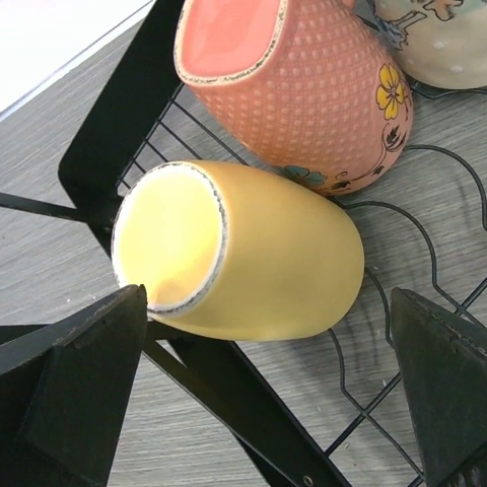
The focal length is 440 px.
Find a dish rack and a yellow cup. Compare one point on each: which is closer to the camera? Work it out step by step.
Dish rack: pixel (127, 137), depth: about 31.4 cm
Yellow cup: pixel (237, 246), depth: about 14.9 cm
Comparison: 14.9 < 31.4
Closer: yellow cup
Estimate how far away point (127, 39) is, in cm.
38.4
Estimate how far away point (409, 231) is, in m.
0.24
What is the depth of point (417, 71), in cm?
20.9
